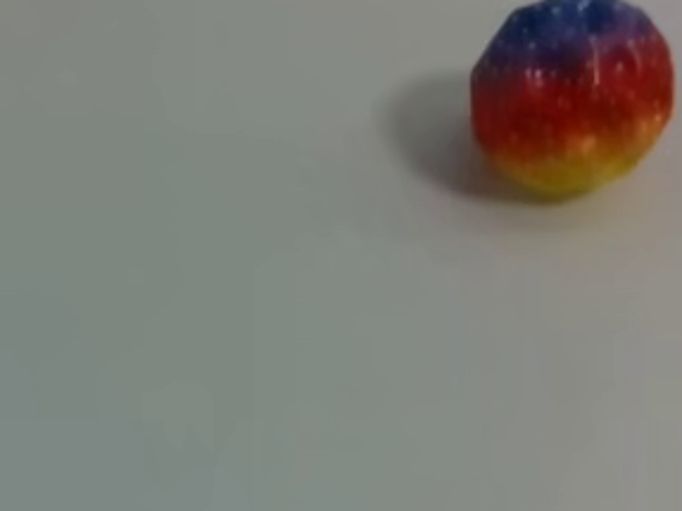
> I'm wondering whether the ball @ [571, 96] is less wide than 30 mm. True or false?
False.
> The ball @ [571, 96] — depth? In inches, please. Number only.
20.2
